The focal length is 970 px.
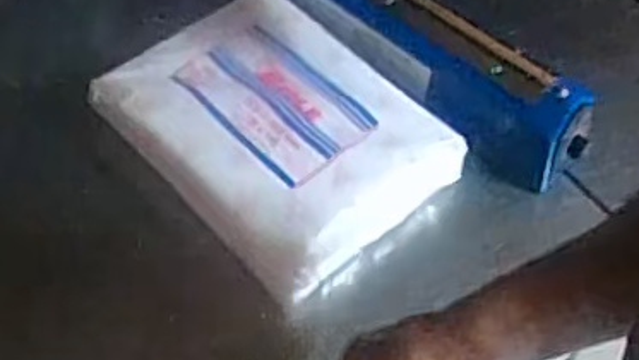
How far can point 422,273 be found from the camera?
0.825 meters

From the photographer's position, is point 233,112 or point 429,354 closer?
point 429,354

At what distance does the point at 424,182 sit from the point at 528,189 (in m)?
0.097

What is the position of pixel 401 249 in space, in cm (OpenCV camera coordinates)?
(6.8, 5.8, 81.6)

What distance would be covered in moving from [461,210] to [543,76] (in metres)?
0.128

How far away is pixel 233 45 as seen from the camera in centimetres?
81.0

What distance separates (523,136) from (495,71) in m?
0.058

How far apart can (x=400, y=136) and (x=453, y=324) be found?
0.236 metres

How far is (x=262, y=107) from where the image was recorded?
2.565 ft

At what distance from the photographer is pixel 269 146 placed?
763mm

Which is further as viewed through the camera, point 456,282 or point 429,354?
point 456,282

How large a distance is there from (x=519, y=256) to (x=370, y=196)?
162 millimetres

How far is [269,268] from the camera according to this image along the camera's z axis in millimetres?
728

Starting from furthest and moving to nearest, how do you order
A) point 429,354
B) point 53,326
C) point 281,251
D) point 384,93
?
point 53,326 > point 384,93 > point 281,251 > point 429,354

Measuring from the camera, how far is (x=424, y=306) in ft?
2.725

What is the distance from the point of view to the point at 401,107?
2.595ft

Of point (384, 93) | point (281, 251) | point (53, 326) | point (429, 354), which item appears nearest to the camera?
point (429, 354)

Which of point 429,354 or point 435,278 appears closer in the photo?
point 429,354

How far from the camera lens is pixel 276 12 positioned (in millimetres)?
828

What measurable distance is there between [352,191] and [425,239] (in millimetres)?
105

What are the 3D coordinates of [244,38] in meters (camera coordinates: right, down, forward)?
(-0.064, -0.119, 0.815)

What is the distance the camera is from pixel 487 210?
81.6cm

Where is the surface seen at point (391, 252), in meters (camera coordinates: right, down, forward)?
(0.060, 0.061, 0.814)
